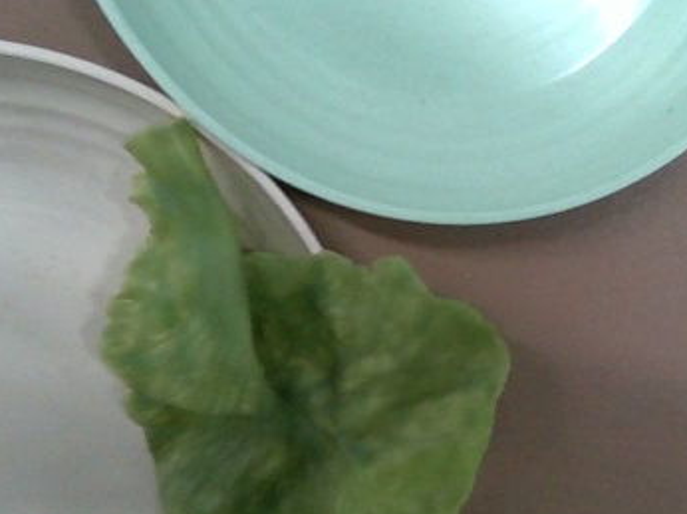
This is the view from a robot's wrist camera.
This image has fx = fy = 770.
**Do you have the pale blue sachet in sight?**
nope

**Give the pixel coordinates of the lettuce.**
[312, 443]

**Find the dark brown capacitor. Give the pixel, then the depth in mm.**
not found

